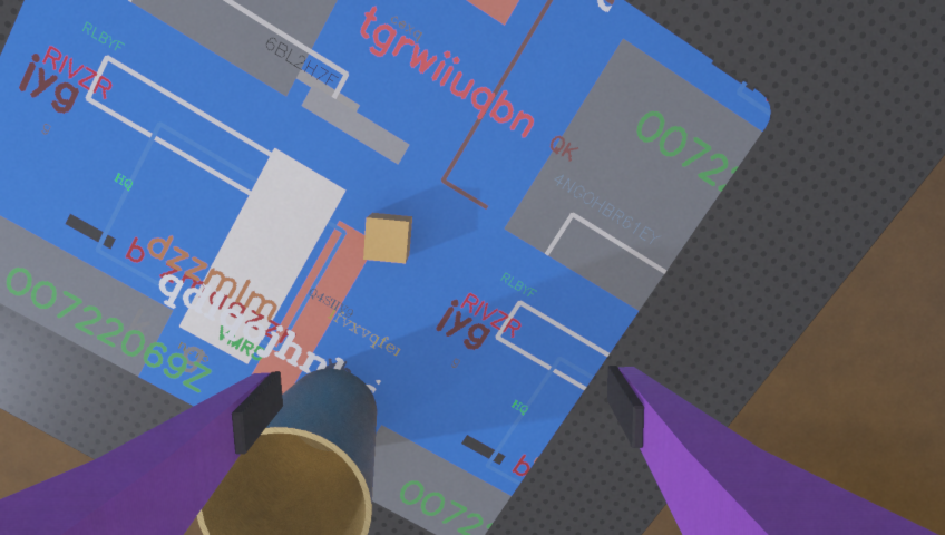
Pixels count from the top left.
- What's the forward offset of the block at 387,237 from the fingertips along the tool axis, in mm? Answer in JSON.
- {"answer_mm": 203}
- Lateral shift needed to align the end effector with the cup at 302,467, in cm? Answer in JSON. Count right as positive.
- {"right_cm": -10.3}
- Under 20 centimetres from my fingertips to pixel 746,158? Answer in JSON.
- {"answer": false}
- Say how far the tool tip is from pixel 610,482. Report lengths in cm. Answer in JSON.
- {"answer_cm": 30.4}
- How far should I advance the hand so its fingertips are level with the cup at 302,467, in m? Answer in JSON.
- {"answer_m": 0.206}
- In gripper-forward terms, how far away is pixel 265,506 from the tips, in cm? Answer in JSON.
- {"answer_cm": 16.4}
